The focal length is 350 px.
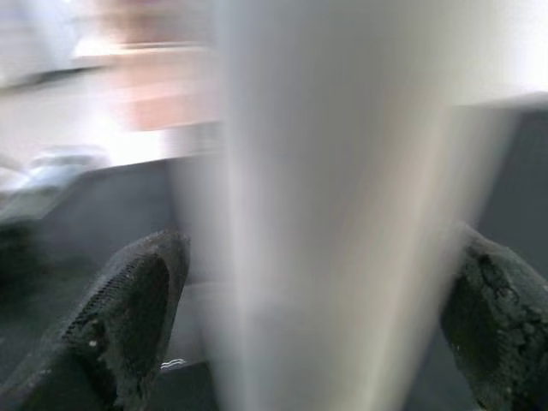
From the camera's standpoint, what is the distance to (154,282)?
0.07m

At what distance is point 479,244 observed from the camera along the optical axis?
75mm

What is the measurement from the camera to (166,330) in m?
0.08

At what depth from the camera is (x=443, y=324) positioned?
0.258ft

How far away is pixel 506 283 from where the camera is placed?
66mm

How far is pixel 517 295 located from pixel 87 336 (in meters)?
0.08

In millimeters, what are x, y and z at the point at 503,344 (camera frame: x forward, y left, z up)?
(63, -43, -27)

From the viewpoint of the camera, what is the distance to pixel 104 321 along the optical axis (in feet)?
0.20

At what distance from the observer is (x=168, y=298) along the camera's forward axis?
8.1 centimetres

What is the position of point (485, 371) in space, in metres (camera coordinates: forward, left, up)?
(0.067, -0.042, -0.034)

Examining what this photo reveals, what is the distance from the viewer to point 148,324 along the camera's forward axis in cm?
7.3

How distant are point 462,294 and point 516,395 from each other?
0.75 inches
